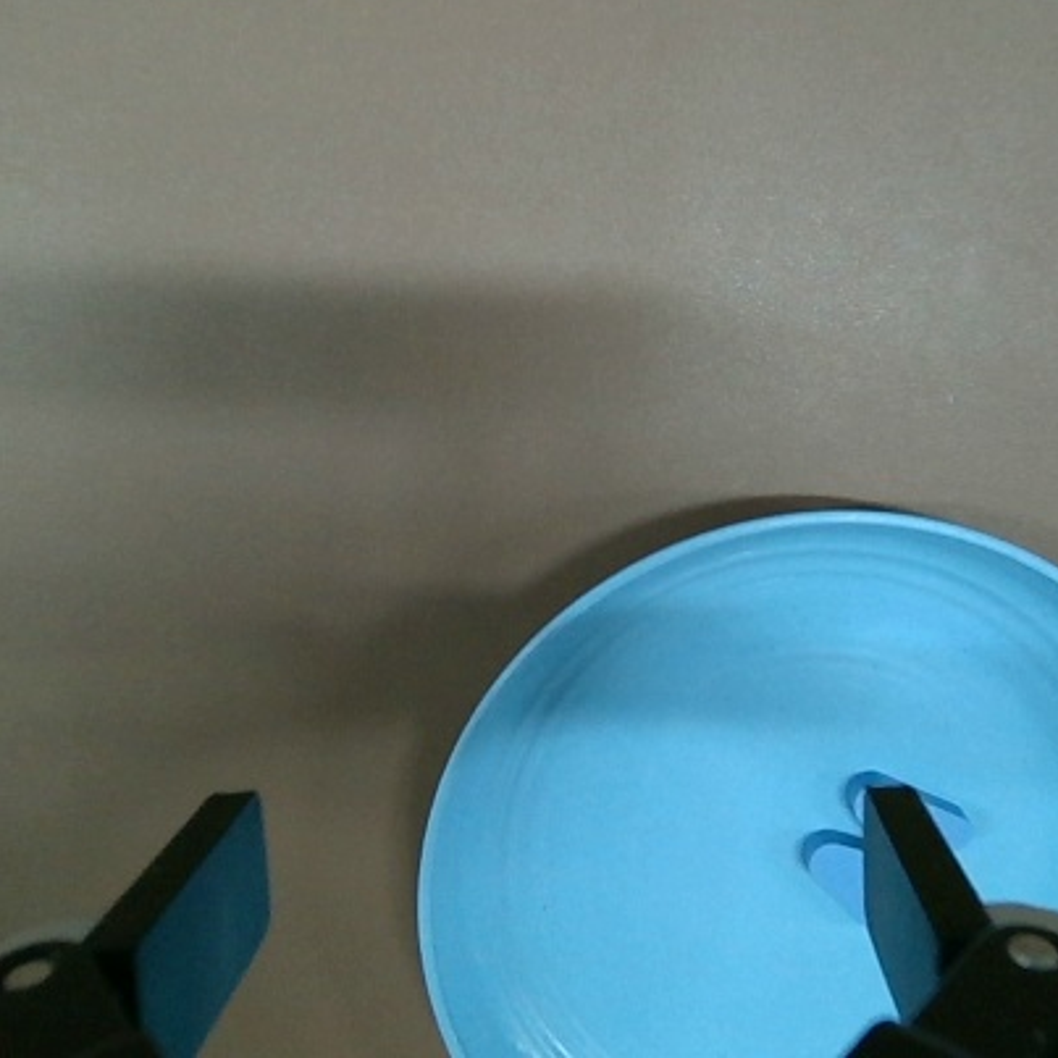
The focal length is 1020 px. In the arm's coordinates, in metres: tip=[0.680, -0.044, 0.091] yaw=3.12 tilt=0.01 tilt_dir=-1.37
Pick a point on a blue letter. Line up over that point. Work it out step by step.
Blue letter: at (841, 872)
Going straight down, the gripper lands at: (585, 648)
Error right in the picture ≈ 0.063 m
Error up in the picture ≈ -0.061 m
Picture right, in the arm's axes = (cos(yaw), sin(yaw)) = (cos(3.12), sin(3.12)) = (-1.000, 0.022)
Picture up, in the arm's axes = (-sin(yaw), cos(yaw)) = (-0.022, -1.000)
Move = error right · picture right + error up · picture up = 0.063 · (-1.000, 0.022) + (-0.061) · (-0.022, -1.000) = (-0.062, 0.062) m
New position = tip + move = (0.680, -0.044) + (-0.062, 0.062) = (0.618, 0.018) m
Length of the move = √((-0.062)² + 0.062²) = 0.088 m
Lined up to begin with (within 0.02 m)? 0.088 ≥ 0.02, so no
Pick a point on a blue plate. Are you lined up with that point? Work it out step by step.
Blue plate: at (655, 846)
Going straight down, the gripper lands at: (585, 648)
Error right in the picture ≈ 0.016 m
Error up in the picture ≈ -0.057 m
Picture right, in the arm's axes = (cos(yaw), sin(yaw)) = (cos(3.12), sin(3.12)) = (-1.000, 0.022)
Picture up, in the arm's axes = (-sin(yaw), cos(yaw)) = (-0.022, -1.000)
Move = error right · picture right + error up · picture up = 0.016 · (-1.000, 0.022) + (-0.057) · (-0.022, -1.000) = (-0.015, 0.057) m
New position = tip + move = (0.680, -0.044) + (-0.015, 0.057) = (0.665, 0.013) m
Length of the move = √((-0.015)² + 0.057²) = 0.059 m
Lined up (within 0.02 m)? 0.059 ≥ 0.02, so no
